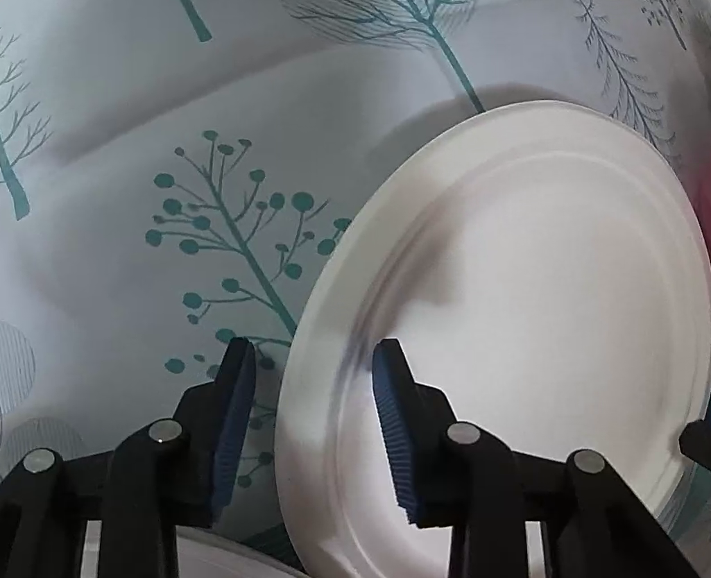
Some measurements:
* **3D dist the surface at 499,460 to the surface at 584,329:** 0.10m
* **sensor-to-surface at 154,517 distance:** 0.06m
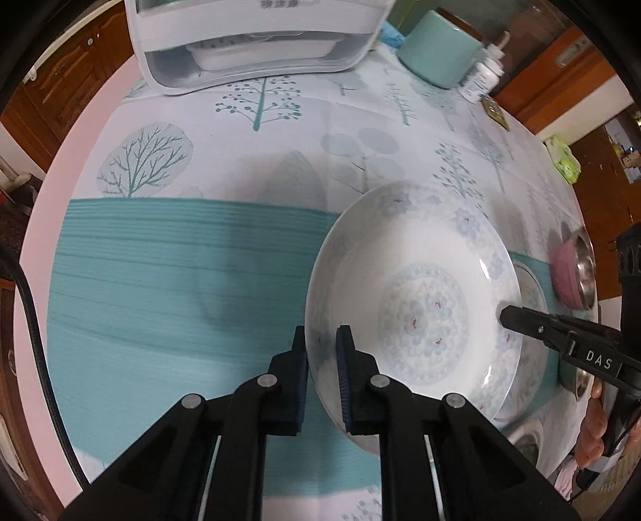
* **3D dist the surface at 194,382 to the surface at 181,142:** 0.19m
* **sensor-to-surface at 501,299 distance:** 0.15m
